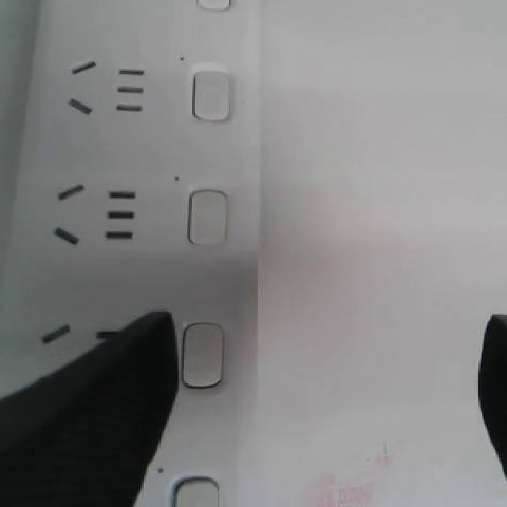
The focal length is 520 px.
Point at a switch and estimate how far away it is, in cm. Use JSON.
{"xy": [212, 83], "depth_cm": 17.3}
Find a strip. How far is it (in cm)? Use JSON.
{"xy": [64, 330], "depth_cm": 14.7}
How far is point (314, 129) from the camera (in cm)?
20.2
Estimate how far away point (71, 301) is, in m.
0.149
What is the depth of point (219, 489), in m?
0.143
